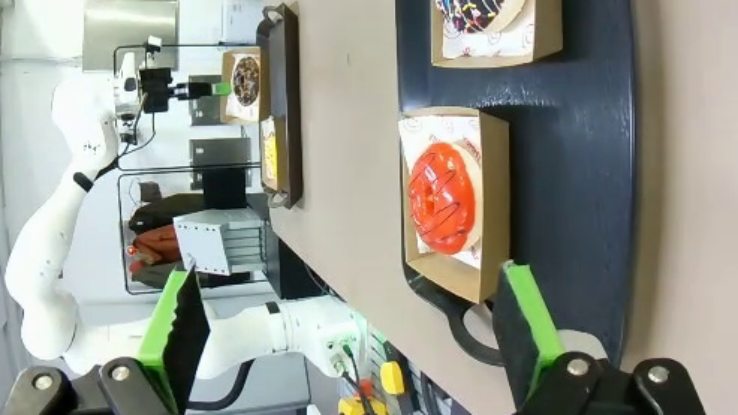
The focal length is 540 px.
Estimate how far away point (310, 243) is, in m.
0.961
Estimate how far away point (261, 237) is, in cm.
225.0
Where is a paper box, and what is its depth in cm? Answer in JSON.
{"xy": [256, 110], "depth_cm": 100.4}
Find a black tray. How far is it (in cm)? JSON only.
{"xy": [283, 78], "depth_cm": 103.4}
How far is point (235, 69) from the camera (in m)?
1.022
